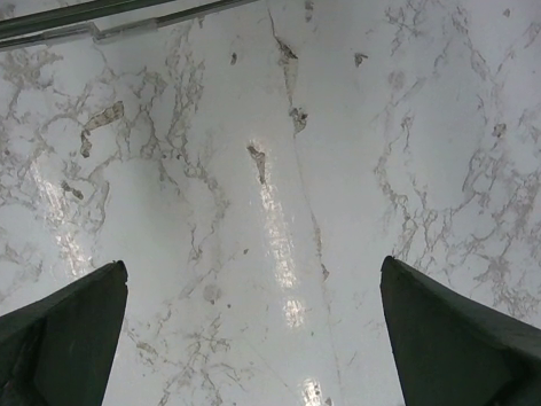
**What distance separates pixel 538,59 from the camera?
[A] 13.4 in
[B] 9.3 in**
[A]

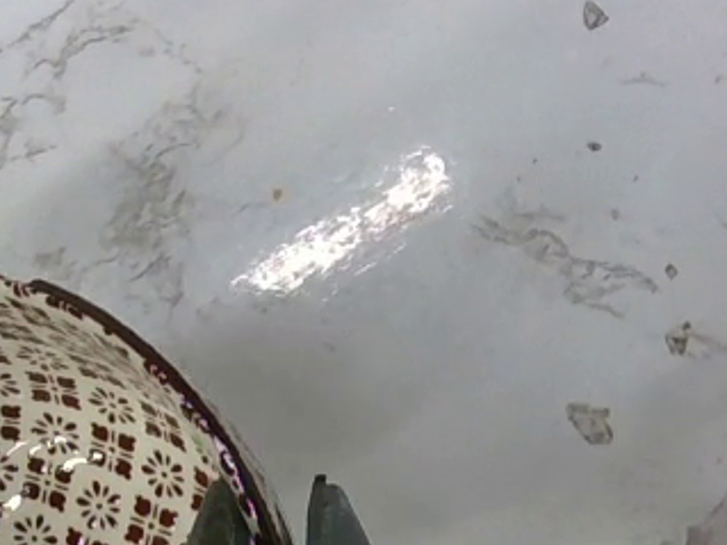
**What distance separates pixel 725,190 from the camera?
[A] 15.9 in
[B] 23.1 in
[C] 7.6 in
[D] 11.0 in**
[C]

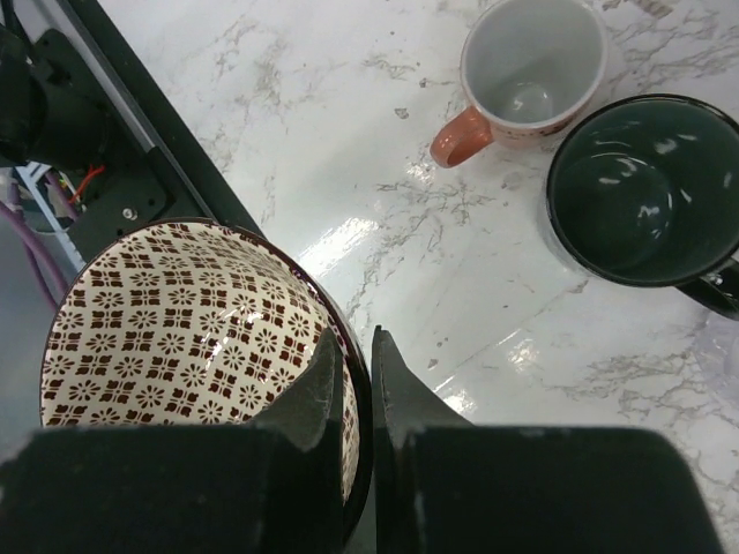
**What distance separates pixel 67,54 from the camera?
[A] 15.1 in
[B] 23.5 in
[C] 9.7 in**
[A]

